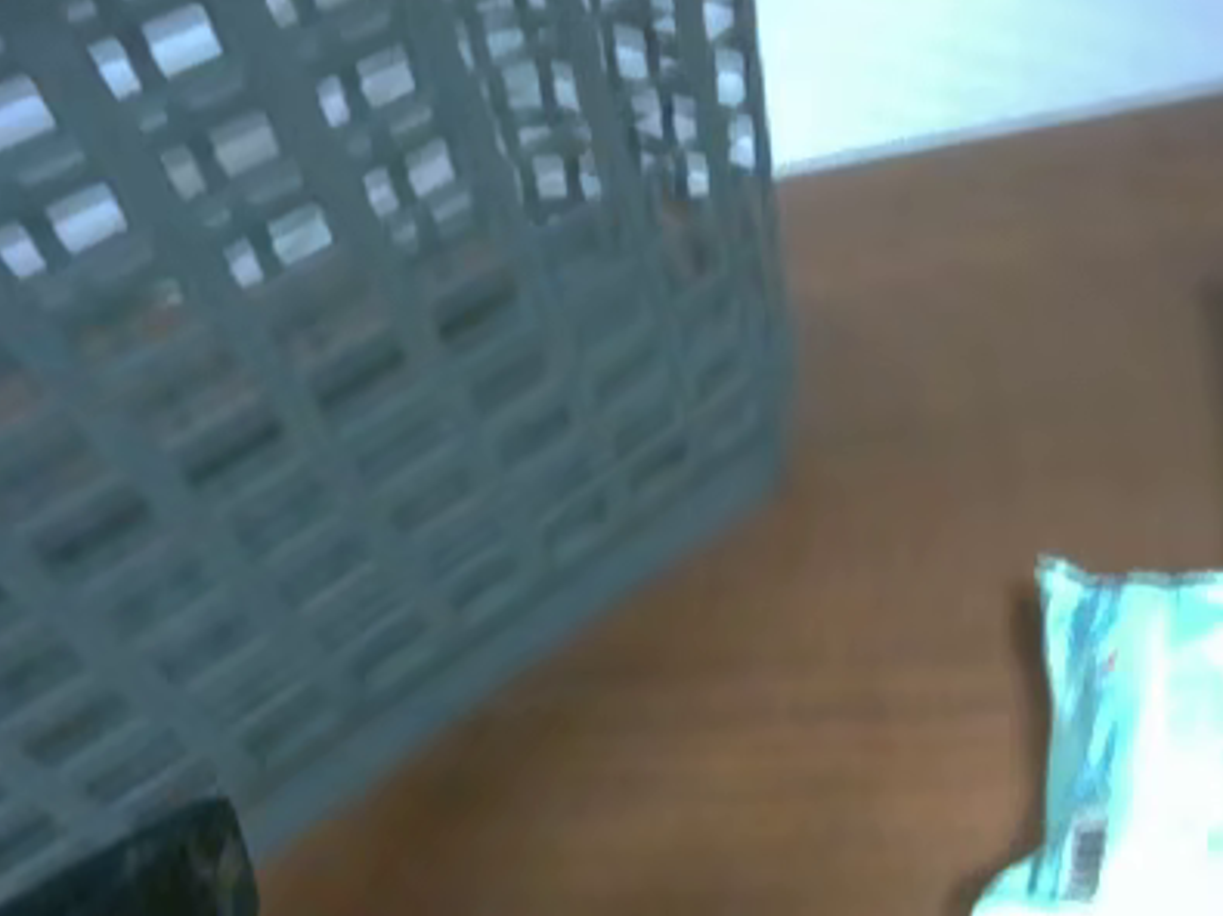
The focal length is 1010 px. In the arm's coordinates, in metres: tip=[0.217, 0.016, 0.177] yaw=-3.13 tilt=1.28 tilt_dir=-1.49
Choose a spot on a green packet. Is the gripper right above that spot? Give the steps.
Green packet: at (1178, 651)
Spot straight below the gripper: below the image
Gap right in the image: about 0.082 m
Gap up in the image: about 0.127 m
Image right, in the arm's axes = (cos(yaw), sin(yaw)) = (cos(-3.13), sin(-3.13)) = (-1.000, -0.012)
Image up, in the arm's axes = (-sin(yaw), cos(yaw)) = (0.012, -1.000)
Move = gap right * image right + gap up * image up = 0.082 * (-1.000, -0.012) + 0.127 * (0.012, -1.000) = (-0.080, -0.128) m
Goal = tip + move = (0.217, 0.016) + (-0.080, -0.128) = (0.137, -0.112) m
Distance to move = sqrt((-0.080)^2 + (-0.128)^2) = 0.151 m
Lined up (within 0.02 m)? 0.151 >= 0.02, so no
